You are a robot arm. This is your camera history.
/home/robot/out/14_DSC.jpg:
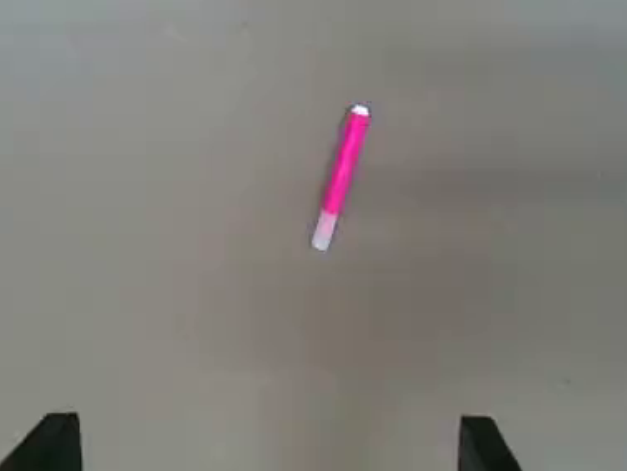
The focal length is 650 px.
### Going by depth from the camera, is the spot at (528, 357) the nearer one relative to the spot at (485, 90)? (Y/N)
N

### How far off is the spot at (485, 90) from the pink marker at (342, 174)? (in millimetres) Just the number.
143

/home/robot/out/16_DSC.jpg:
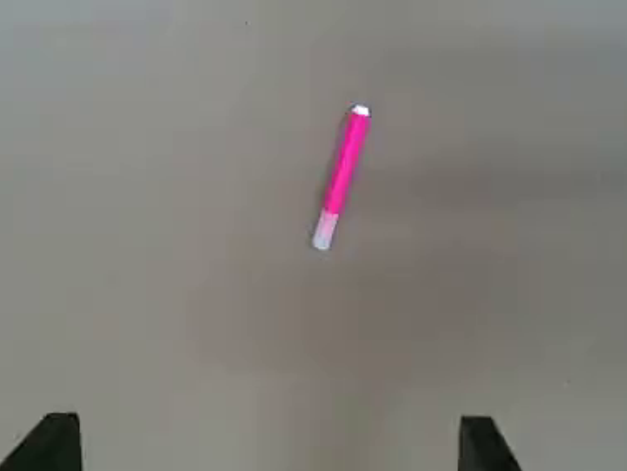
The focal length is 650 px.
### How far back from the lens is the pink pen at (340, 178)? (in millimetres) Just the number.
562

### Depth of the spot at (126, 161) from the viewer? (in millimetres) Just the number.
557

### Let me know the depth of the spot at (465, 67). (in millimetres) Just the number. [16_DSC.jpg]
546

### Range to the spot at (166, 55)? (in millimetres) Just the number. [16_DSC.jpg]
530

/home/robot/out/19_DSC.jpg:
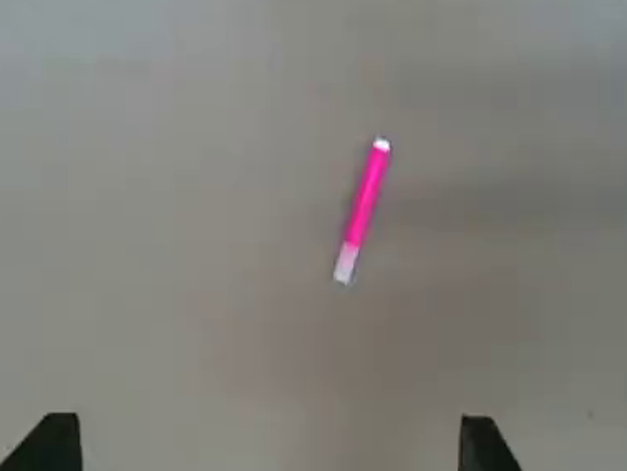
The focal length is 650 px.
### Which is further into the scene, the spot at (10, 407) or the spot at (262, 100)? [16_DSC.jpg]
spot at (10, 407)

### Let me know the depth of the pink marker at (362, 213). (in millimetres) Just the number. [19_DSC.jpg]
572

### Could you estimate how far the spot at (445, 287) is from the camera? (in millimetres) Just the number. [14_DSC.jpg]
613

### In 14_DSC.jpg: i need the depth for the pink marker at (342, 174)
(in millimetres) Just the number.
561

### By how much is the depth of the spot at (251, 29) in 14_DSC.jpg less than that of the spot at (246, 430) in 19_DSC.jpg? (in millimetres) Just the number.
116

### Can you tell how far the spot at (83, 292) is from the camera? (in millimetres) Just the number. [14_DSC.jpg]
595

